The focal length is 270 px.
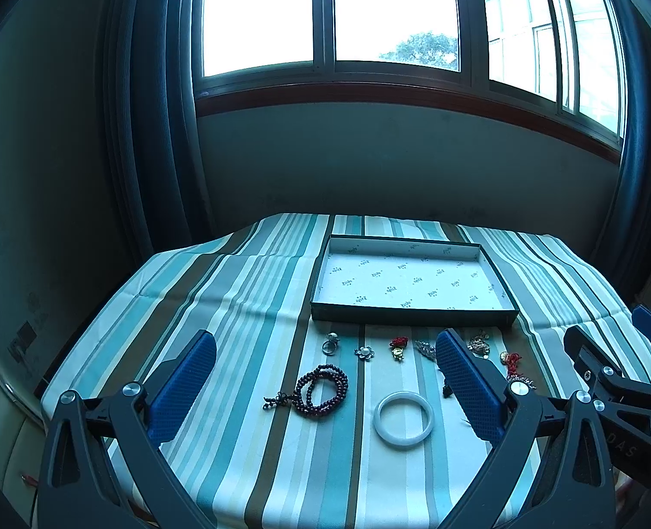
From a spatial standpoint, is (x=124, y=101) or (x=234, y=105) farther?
(x=234, y=105)

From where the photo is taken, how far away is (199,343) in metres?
0.10

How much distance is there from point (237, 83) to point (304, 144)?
0.38 metres

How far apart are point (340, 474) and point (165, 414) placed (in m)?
0.22

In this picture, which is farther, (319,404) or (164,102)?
(164,102)

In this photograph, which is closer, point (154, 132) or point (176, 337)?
point (176, 337)

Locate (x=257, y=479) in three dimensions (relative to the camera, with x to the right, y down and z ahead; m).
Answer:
(-0.069, 0.217, 0.196)

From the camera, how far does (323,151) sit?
0.86 metres

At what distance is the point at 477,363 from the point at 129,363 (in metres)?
0.43

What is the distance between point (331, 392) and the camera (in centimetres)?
29.1

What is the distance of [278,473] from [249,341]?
19.3 cm

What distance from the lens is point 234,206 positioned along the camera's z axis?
39.89 inches

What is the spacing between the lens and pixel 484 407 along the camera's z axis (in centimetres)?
6.7

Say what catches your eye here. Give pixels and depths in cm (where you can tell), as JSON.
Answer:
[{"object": "shallow dark tray", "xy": [413, 315], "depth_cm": 36.0}, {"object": "ring", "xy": [330, 342]}, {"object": "striped cloth", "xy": [223, 308], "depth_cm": 41.5}, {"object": "flower brooch", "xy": [364, 352], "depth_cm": 33.4}, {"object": "white bangle", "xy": [403, 419]}]

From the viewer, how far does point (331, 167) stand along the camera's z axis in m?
0.89

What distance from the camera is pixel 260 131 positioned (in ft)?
2.76

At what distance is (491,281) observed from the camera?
43.9 cm

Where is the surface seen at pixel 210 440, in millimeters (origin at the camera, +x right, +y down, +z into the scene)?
(-128, 196, 228)
